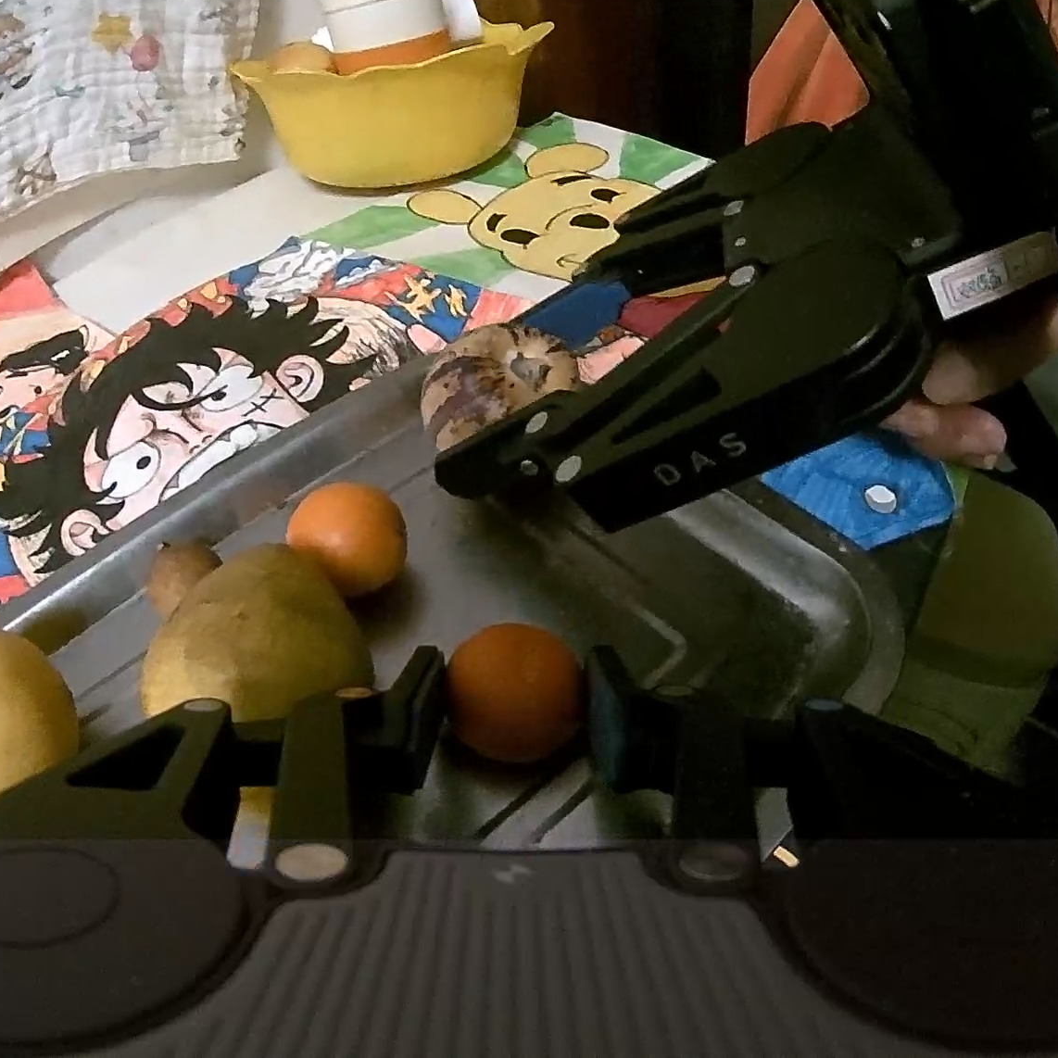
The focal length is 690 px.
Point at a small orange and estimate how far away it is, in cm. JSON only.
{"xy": [349, 524], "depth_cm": 18.6}
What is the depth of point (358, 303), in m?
0.32
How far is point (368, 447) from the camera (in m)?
0.25
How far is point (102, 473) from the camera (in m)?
0.25
